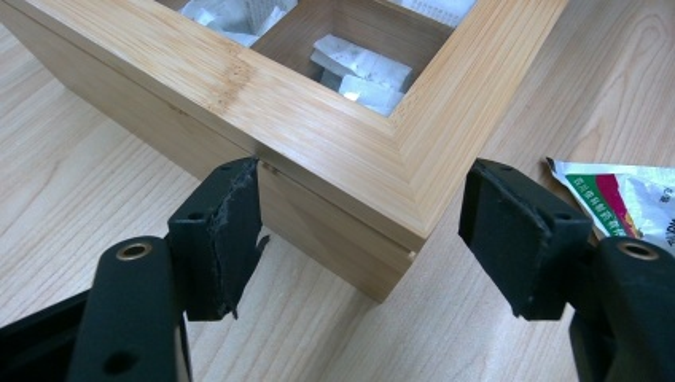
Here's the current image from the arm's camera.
Say which is more distant from the camera: the sachet seen at column 624, row 204 or the surface at column 230, row 56.
a. the surface at column 230, row 56 b. the sachet seen at column 624, row 204
b. the sachet seen at column 624, row 204

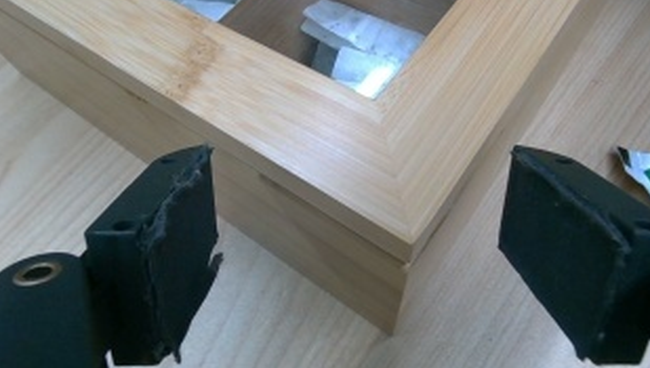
Say which is more distant from the camera: the surface at column 447, row 22 or the surface at column 350, row 297.
a. the surface at column 447, row 22 b. the surface at column 350, row 297
b. the surface at column 350, row 297

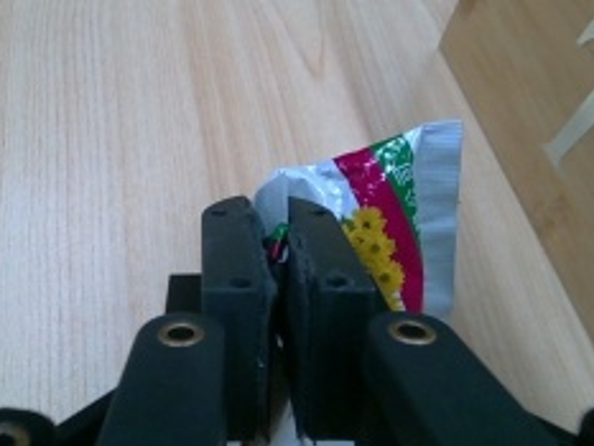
Say which is more distant from the camera: the surface at column 1, row 126 or the tea sachet seen at column 373, row 210.
a. the surface at column 1, row 126 b. the tea sachet seen at column 373, row 210
a. the surface at column 1, row 126

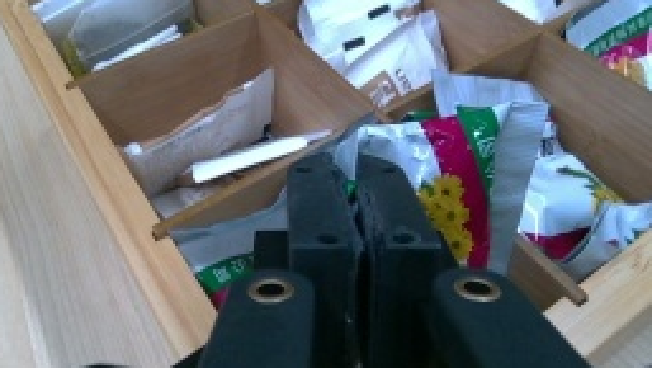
Say which is more distant from the camera: the surface at column 427, row 181 or the surface at column 1, row 107.
a. the surface at column 427, row 181 b. the surface at column 1, row 107
b. the surface at column 1, row 107

